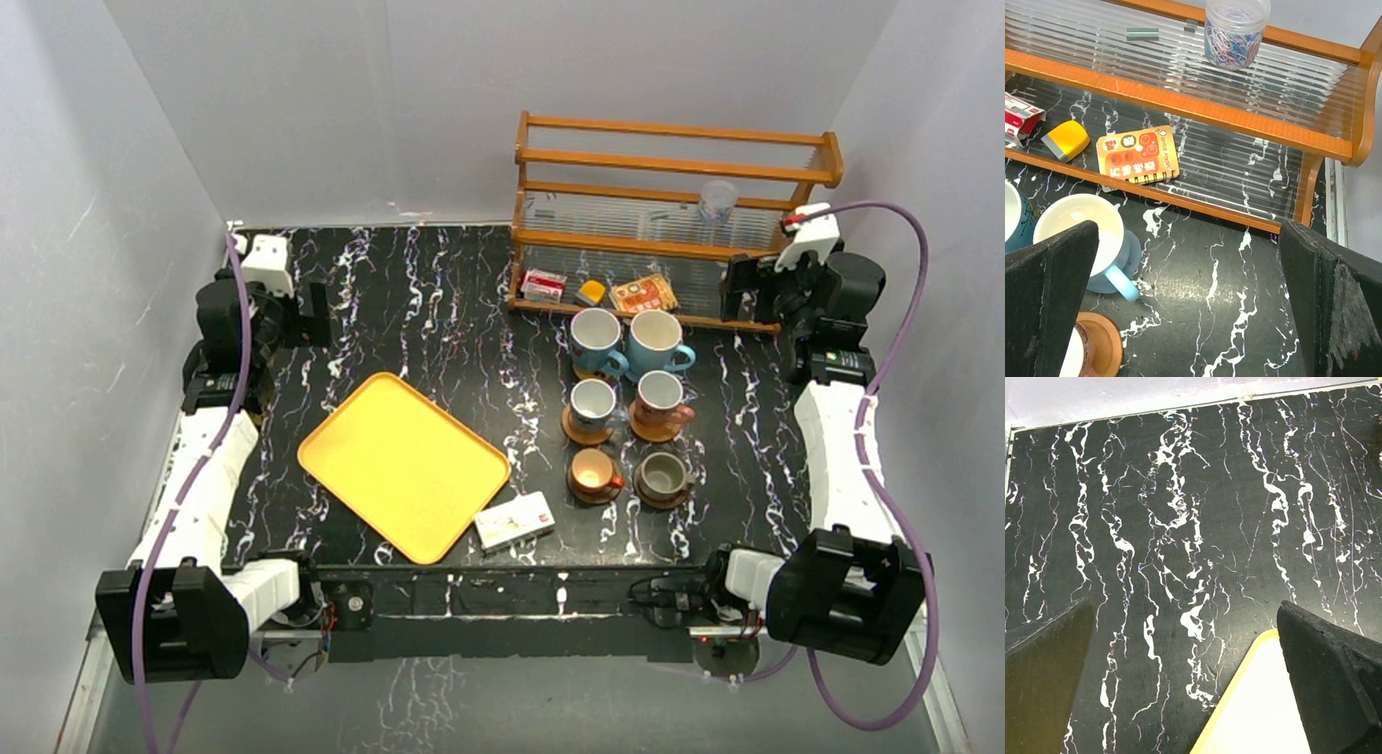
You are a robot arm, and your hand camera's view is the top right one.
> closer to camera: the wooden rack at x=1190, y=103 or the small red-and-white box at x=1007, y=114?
the wooden rack
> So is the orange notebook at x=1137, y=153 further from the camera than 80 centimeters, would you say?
no
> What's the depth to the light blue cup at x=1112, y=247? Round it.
29 centimeters
